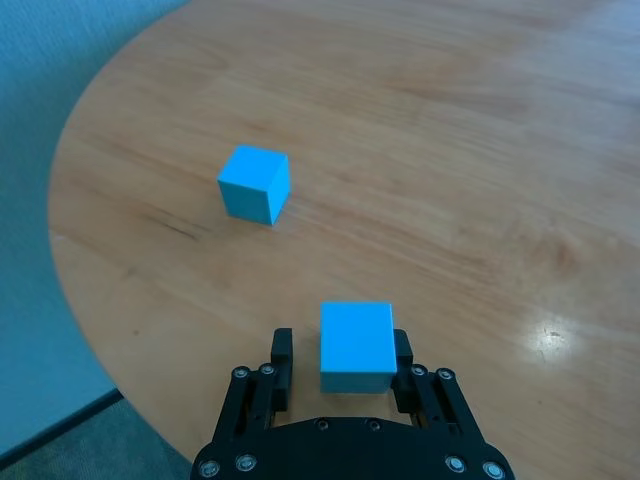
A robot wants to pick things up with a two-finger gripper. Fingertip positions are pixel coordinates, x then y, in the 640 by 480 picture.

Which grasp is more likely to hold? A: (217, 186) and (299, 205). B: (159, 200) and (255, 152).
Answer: A

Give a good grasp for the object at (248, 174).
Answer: [[211, 217], [297, 171]]

